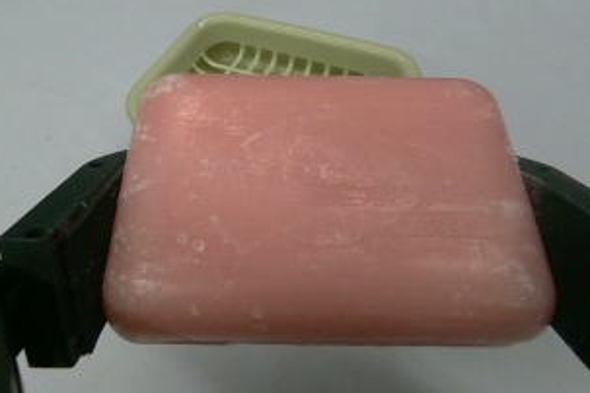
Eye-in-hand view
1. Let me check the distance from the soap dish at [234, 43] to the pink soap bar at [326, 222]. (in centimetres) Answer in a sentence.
Measured point to point, the soap dish at [234, 43] and the pink soap bar at [326, 222] are 17.9 centimetres apart.
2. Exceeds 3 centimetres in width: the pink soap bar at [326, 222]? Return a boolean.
True
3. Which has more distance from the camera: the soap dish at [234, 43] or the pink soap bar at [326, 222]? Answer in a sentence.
Out of the pink soap bar at [326, 222] and the soap dish at [234, 43], the one further from the camera is the soap dish.
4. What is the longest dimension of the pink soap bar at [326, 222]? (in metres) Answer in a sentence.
Based on the photo, the length of the pink soap bar at [326, 222] is estimated at 0.070 metres.
